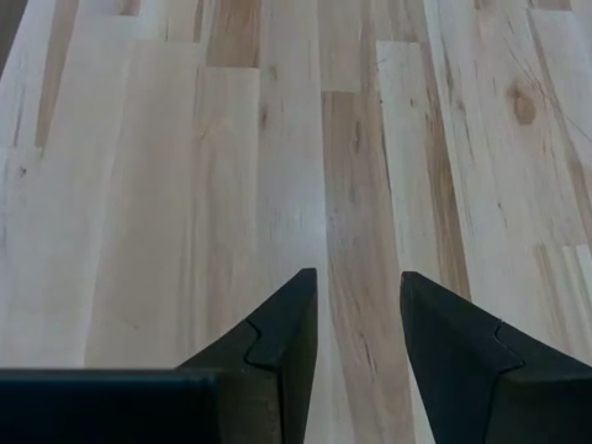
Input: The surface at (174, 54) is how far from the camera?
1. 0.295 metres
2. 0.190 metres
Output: 1.
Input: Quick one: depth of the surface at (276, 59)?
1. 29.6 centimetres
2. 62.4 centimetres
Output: 1.
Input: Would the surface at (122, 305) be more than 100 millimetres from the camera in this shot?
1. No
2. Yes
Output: 2.
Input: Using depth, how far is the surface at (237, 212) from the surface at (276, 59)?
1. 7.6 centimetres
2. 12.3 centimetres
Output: 2.
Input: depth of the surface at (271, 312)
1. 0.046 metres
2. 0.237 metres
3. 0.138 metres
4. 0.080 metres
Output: 4.
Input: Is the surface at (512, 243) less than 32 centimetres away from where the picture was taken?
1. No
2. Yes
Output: 2.
